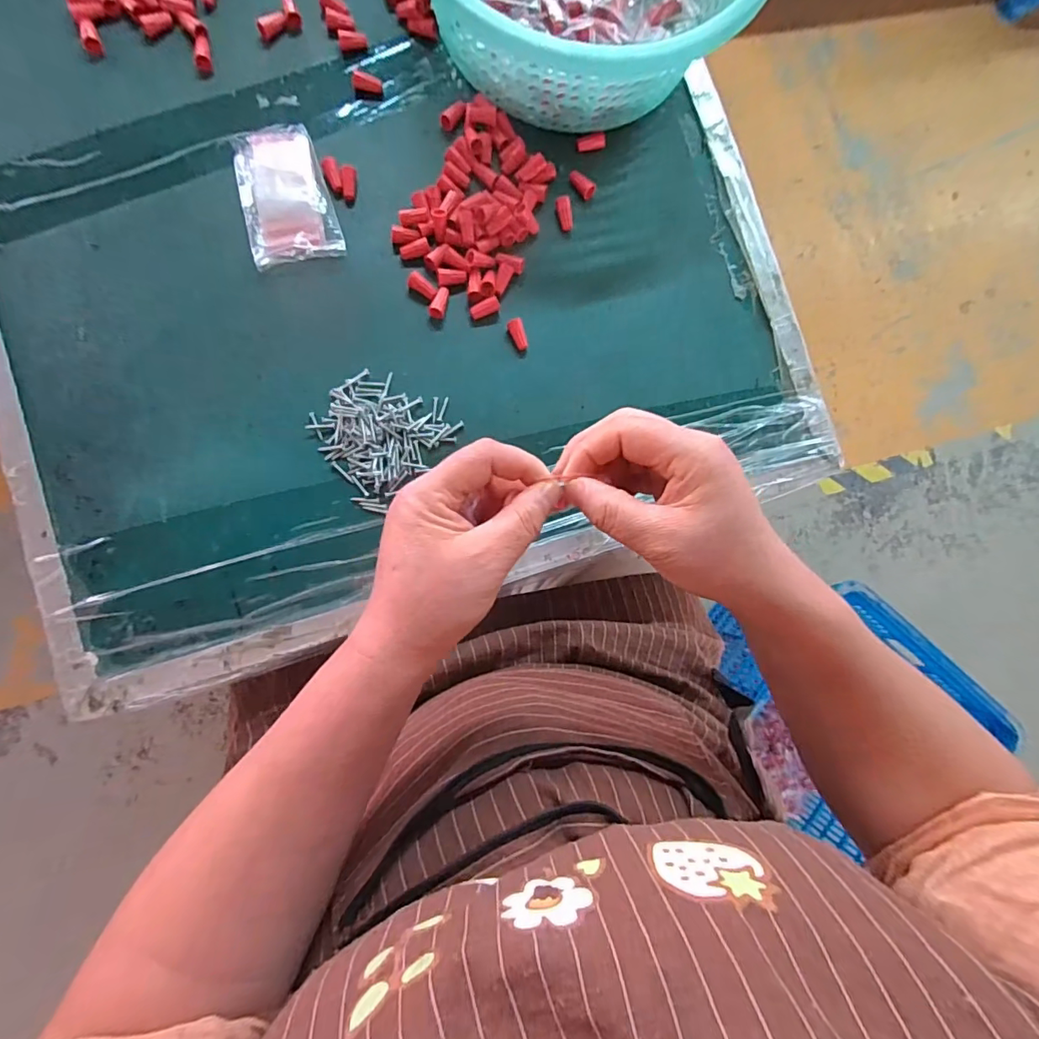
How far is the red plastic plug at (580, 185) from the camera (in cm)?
42.3
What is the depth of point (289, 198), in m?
0.386
